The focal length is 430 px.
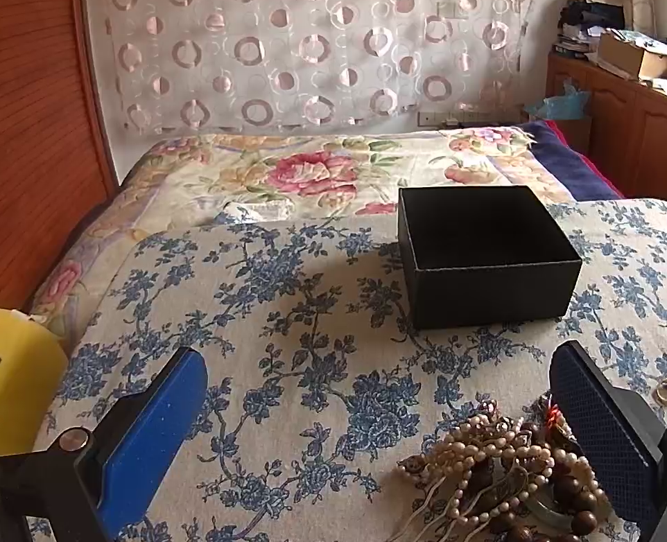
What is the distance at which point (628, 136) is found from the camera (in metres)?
1.437

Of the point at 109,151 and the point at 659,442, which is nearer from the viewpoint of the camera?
the point at 659,442

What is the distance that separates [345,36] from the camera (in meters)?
1.862

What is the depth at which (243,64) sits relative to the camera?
1910mm

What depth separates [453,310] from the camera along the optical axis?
30.4 centimetres

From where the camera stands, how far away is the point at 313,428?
0.837ft

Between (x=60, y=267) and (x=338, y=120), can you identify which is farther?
(x=338, y=120)

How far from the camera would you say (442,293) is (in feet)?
0.967

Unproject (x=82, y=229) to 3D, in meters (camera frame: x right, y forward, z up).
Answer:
(-0.666, 0.985, 0.093)

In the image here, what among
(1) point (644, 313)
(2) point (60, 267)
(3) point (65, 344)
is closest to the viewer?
(1) point (644, 313)

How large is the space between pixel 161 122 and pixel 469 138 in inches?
62.28

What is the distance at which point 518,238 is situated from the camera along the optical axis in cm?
38.1

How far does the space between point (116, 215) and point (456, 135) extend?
111.6 cm

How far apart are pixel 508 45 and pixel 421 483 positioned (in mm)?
2258

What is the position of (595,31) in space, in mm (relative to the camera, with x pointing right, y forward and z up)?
(1286, 1576, 1176)

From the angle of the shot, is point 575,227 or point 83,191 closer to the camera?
point 575,227

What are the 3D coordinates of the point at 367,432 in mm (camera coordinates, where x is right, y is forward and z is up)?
(19, 250, -101)

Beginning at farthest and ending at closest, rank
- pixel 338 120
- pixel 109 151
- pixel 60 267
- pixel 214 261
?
1. pixel 338 120
2. pixel 109 151
3. pixel 60 267
4. pixel 214 261

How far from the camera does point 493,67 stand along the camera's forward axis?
1934 mm

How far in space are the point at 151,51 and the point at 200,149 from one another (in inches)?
38.09

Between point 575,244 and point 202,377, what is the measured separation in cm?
39.8

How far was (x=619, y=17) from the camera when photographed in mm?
1527

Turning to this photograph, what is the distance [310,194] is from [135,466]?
109.7 cm
